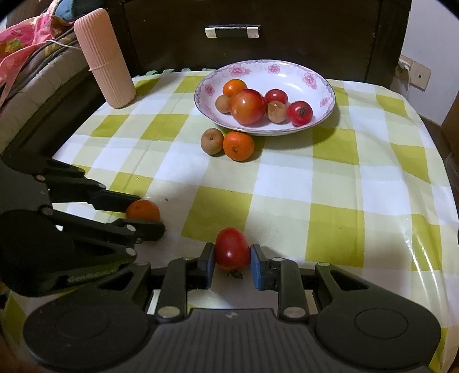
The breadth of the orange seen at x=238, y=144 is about 34mm.
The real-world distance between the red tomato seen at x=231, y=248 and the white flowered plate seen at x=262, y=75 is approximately 286mm.
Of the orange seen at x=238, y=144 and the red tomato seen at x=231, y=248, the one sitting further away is the orange.
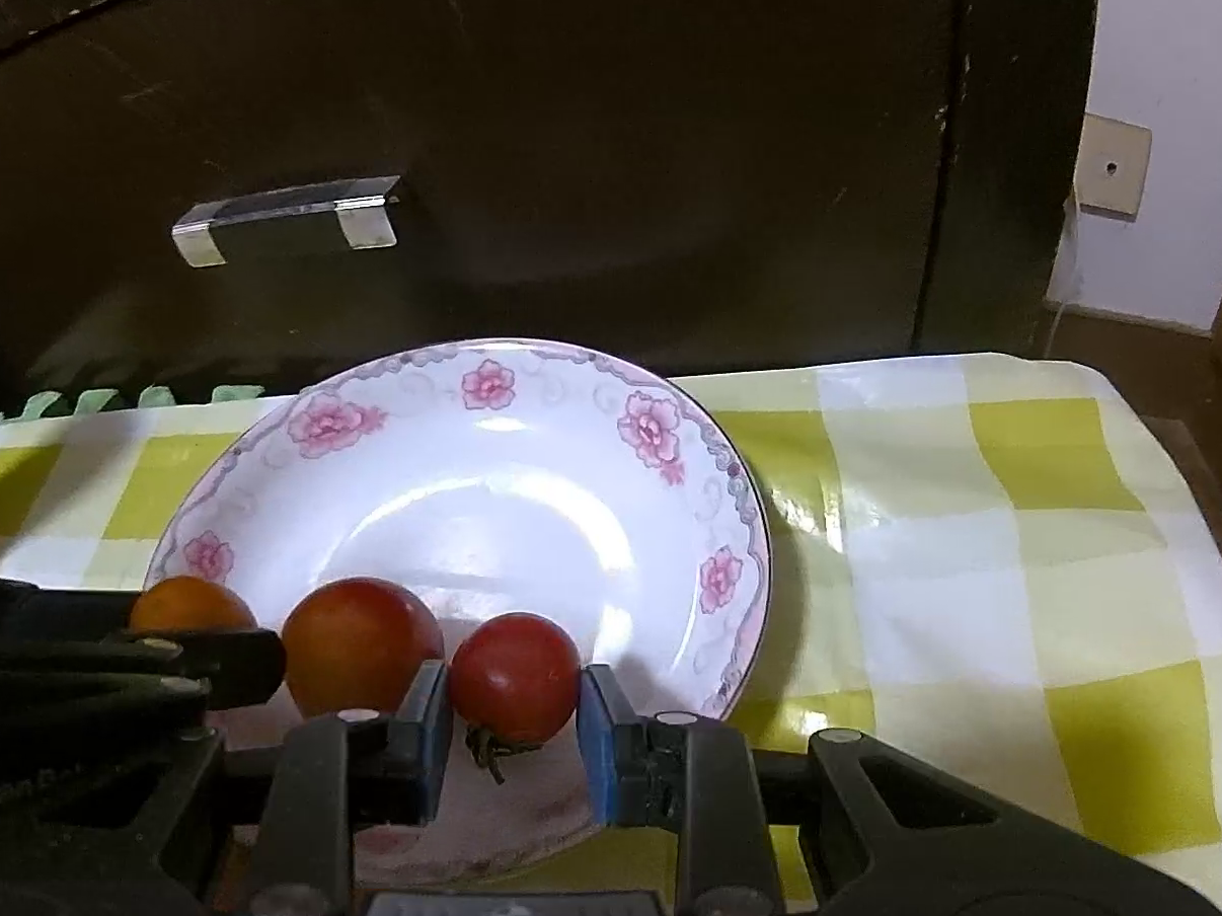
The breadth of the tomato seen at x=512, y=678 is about 26mm.
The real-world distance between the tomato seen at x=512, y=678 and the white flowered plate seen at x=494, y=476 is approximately 126mm.
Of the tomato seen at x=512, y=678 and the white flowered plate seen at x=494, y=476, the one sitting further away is the white flowered plate.
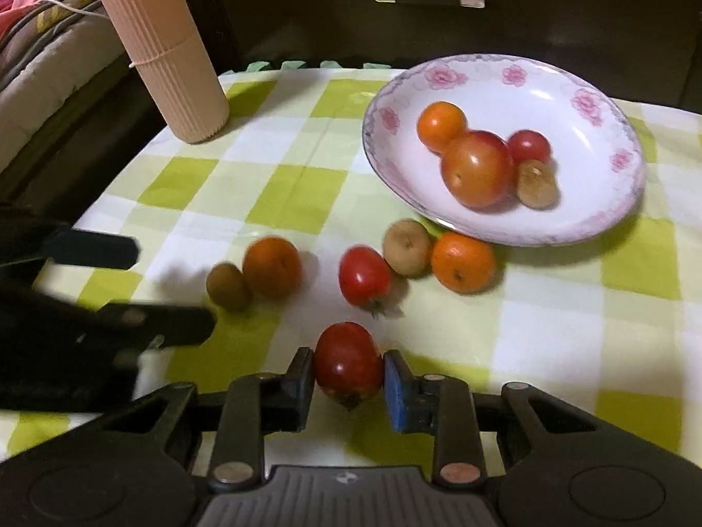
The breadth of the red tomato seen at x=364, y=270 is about 28mm.
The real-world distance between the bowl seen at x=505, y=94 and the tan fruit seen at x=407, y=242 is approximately 168mm.
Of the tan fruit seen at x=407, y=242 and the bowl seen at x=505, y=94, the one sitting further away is the bowl.
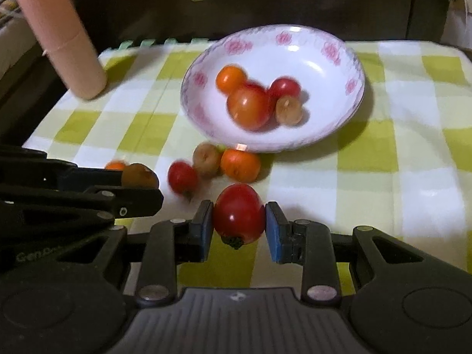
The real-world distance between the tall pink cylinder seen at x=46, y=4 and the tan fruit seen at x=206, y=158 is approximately 258mm.
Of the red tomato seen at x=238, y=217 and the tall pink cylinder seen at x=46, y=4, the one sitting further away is the tall pink cylinder.
